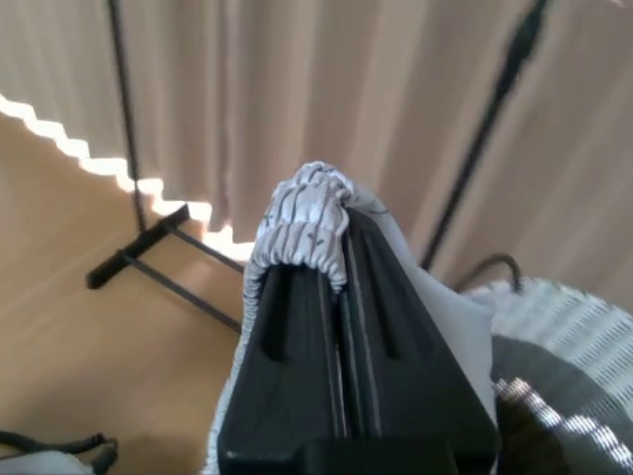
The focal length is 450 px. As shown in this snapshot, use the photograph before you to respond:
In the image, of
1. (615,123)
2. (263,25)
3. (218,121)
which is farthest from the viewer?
(218,121)

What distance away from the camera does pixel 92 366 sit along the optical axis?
988 mm

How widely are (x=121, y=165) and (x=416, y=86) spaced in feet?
3.160

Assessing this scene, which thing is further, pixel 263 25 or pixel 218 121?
pixel 218 121

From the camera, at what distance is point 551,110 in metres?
0.714

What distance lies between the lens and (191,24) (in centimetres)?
91.3

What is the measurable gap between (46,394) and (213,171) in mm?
640

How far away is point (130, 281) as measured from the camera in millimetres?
1157

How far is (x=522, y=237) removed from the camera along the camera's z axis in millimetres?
867

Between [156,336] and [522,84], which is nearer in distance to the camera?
[522,84]

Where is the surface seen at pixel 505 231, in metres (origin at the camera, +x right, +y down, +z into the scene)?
(0.362, -0.010, 0.878)

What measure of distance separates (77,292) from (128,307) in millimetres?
144

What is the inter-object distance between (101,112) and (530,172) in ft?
3.593

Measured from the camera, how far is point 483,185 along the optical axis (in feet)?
2.782

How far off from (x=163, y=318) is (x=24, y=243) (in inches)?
19.26

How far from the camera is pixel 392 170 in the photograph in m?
0.933

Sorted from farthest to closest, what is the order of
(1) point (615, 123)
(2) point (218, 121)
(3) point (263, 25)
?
(2) point (218, 121) → (3) point (263, 25) → (1) point (615, 123)

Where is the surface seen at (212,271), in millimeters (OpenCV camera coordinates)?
(-281, 94, 1205)

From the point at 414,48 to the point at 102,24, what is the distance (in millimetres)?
743

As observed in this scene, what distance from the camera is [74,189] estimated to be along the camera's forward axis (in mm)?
1372

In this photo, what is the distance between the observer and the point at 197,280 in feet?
3.880

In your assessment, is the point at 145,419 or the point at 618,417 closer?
the point at 618,417

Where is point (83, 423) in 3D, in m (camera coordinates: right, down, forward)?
(-0.484, 0.386, 0.902)
